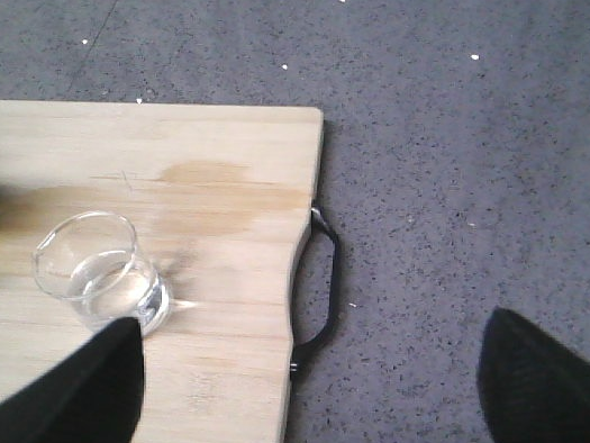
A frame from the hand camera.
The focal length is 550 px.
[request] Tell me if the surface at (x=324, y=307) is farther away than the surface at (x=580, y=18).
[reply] nope
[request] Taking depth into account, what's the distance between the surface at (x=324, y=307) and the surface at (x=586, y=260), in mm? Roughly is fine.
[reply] 159
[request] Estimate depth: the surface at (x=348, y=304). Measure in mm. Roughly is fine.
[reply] 325
